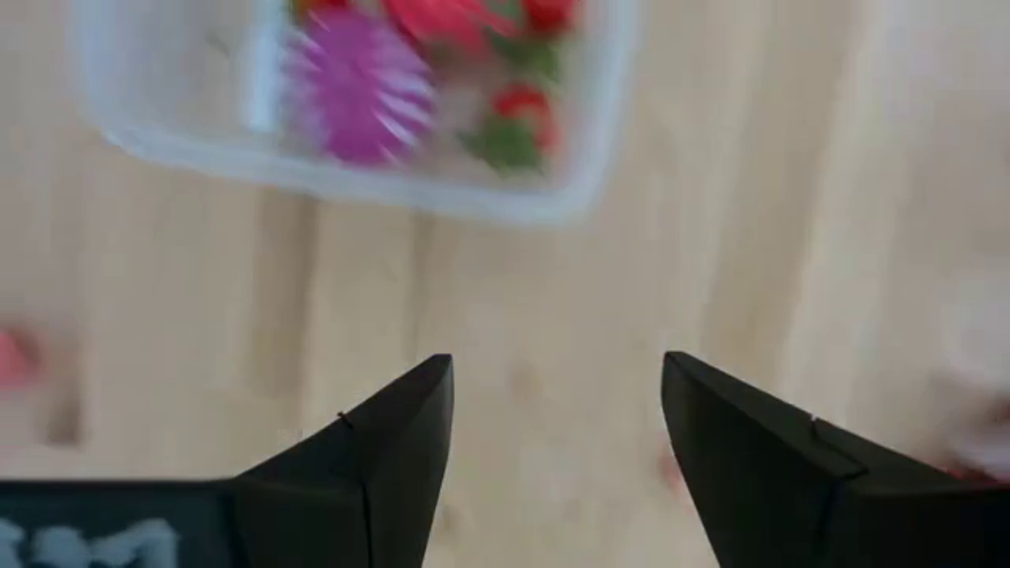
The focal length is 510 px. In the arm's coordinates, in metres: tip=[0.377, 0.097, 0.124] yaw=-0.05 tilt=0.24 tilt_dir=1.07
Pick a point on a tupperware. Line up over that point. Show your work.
Tupperware: at (142, 141)
Going straight down, the gripper lands at: (501, 285)
Error right in the image ≈ -0.146 m
Error up in the image ≈ 0.063 m
Image right, in the arm's axes = (cos(yaw), sin(yaw)) = (cos(-0.05), sin(-0.05)) = (0.999, -0.050)
Image up, in the arm's axes = (-sin(yaw), cos(yaw)) = (0.050, 0.999)
Move = error right × image right + error up × image up = -0.146 × (0.999, -0.050) + 0.063 × (0.050, 0.999) = (-0.143, 0.070) m
New position = tip + move = (0.377, 0.097) + (-0.143, 0.070) = (0.234, 0.167) m
Length of the move = √((-0.143)² + 0.070²) = 0.159 m
Lined up to begin with (within 0.02 m)? 0.159 ≥ 0.02, so no
